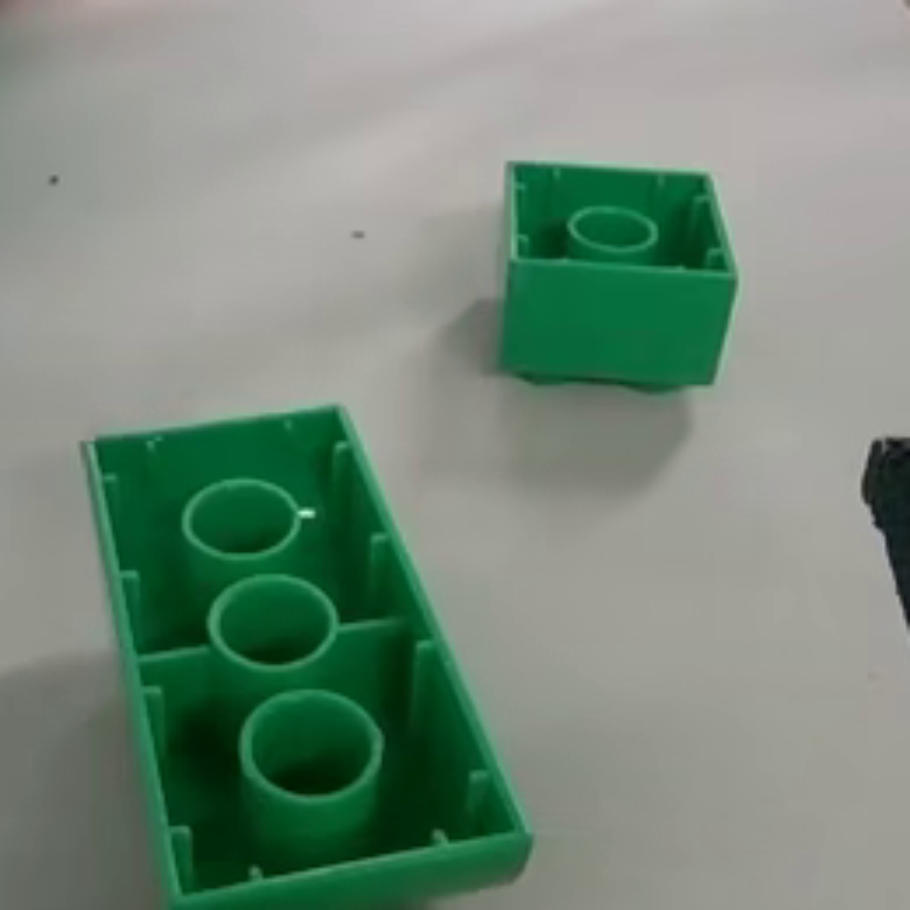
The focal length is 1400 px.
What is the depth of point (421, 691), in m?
0.127
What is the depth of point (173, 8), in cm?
31.5
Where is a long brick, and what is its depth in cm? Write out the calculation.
Position in the image: (299, 673)
Endpoints: (127, 693), (440, 635)
Size in the image = sqrt((440 - 127)^2 + (693 - 635)^2) = 318 px
True size ≈ 2.9 cm
Depth = focal length * true size / size in the image = 1400 * 2.9 / 318 = 12.8 cm
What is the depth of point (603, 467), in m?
0.190
